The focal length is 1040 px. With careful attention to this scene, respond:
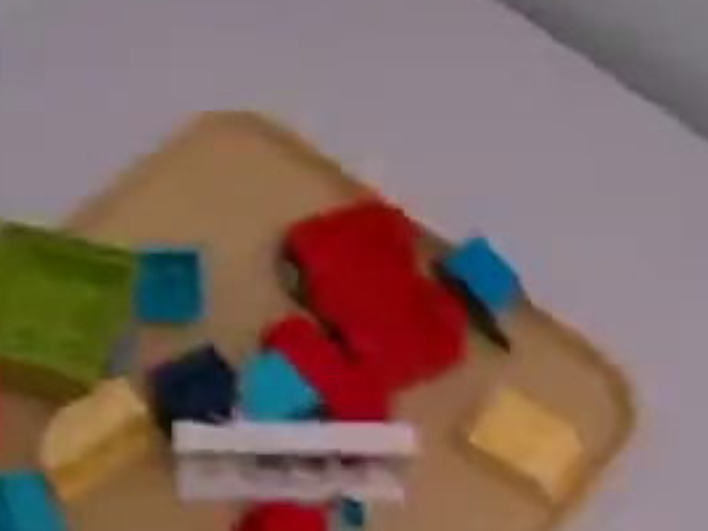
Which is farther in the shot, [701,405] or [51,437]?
[701,405]

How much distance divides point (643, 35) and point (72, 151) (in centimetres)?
32.5

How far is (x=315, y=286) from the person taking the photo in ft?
1.543

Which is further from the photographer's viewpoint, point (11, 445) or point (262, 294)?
point (262, 294)

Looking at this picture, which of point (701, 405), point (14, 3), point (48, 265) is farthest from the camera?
point (14, 3)

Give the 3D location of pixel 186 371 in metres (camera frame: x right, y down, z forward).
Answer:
(-0.070, 0.045, 0.429)

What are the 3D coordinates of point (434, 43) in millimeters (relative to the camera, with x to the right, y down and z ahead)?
(45, -124, 613)

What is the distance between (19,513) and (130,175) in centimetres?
18.9

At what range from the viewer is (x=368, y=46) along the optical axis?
605 millimetres

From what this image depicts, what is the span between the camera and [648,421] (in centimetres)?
48.1

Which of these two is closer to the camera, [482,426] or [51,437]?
[51,437]

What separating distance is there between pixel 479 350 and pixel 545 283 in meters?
0.056

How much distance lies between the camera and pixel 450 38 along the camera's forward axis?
61.7cm

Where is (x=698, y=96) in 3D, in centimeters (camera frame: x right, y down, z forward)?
(19.5, -9.4, 61.1)

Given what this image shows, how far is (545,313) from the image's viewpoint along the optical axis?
49.7cm

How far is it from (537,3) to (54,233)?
0.345 metres

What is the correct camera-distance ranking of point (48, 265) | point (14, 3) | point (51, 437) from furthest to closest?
point (14, 3) > point (48, 265) > point (51, 437)

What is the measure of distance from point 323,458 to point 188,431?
5.9 cm

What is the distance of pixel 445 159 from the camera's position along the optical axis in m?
0.562

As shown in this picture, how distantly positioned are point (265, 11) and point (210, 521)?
0.313 m

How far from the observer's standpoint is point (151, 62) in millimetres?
580

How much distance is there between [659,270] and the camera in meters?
0.534

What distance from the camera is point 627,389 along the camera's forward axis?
480mm
